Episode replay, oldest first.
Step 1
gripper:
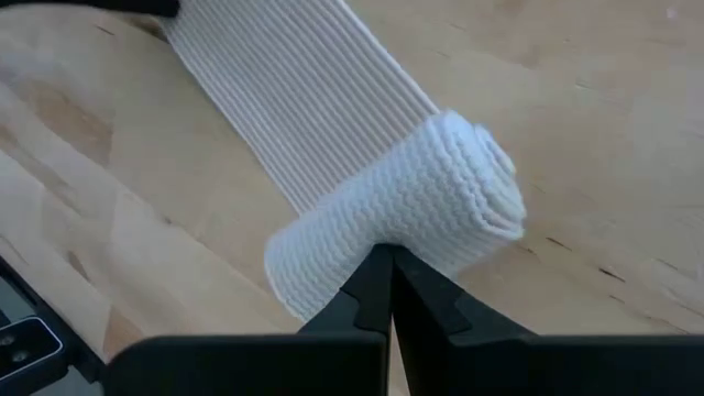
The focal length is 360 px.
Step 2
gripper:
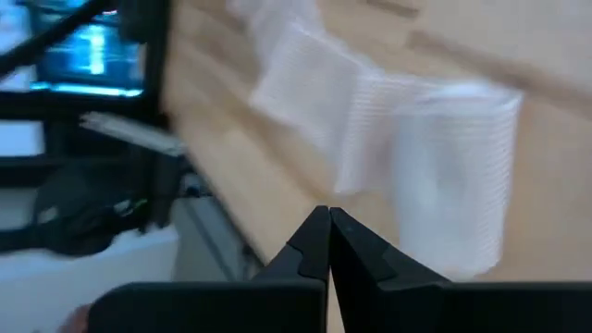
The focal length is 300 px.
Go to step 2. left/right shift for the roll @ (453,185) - 0.073 metres right
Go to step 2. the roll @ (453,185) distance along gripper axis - 0.054 metres
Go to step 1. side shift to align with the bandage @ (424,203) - 0.009 metres right
